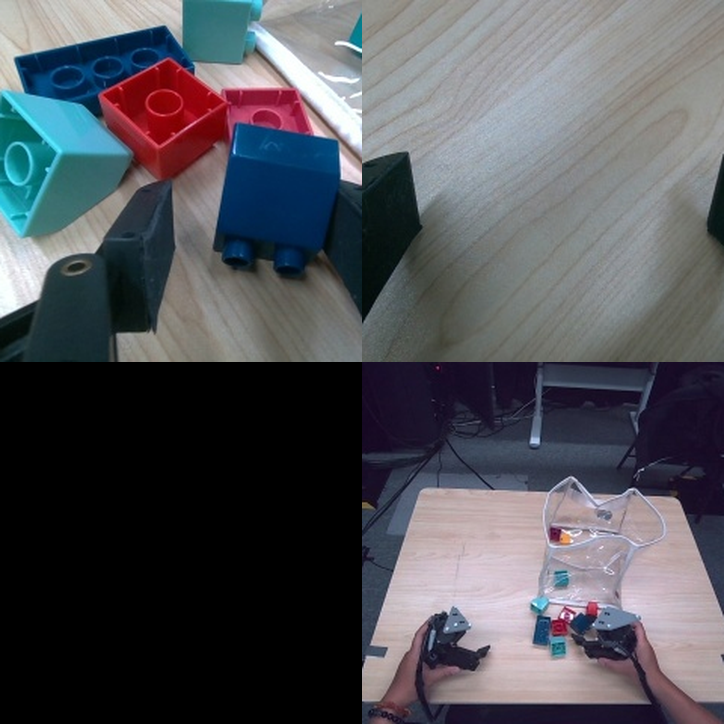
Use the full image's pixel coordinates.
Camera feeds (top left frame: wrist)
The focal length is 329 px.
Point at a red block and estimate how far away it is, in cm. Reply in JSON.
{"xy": [163, 114], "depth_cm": 12.1}
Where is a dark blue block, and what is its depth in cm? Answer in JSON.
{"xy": [278, 193], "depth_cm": 7.9}
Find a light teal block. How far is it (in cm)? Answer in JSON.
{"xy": [45, 162], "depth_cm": 9.7}
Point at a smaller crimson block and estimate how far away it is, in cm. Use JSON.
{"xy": [267, 114], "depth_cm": 12.7}
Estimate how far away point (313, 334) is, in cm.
9.7
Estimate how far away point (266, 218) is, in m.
0.09
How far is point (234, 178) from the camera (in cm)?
8.8
